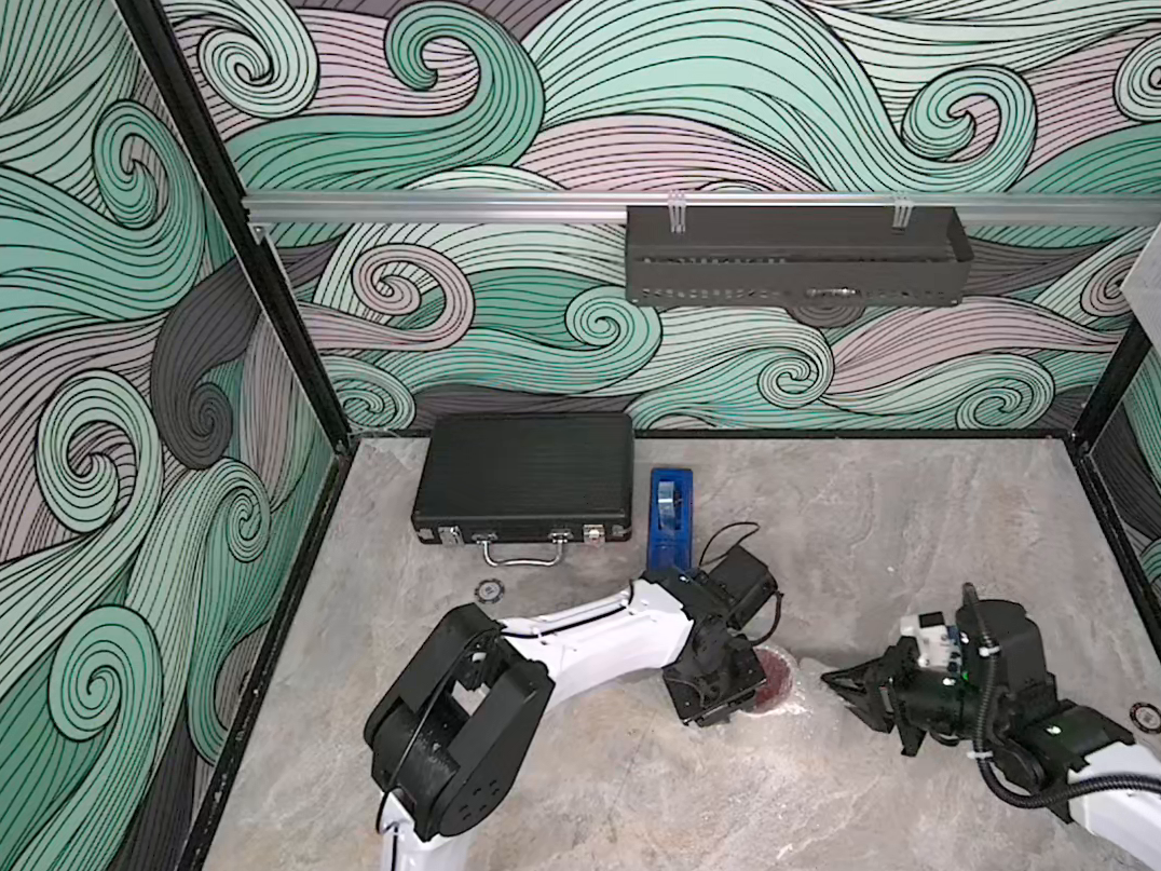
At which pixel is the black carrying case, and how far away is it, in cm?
(574, 484), 110.1 cm
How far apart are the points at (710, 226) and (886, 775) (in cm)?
68.5
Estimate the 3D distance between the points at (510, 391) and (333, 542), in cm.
34.5
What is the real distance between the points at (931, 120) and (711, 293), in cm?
32.8
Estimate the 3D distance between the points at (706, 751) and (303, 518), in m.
0.70
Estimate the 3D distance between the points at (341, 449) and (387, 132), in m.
0.53
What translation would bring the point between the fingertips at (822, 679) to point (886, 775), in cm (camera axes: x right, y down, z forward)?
8.7, 12.7, 7.7
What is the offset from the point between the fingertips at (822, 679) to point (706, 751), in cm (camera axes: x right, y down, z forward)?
-11.7, 10.6, 9.6
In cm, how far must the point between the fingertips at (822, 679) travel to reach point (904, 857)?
21.5
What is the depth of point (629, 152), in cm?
95.4
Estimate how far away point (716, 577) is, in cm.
76.1
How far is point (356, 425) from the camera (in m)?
1.27
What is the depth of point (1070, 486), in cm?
118.5
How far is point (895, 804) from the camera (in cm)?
87.1
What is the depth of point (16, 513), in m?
0.67
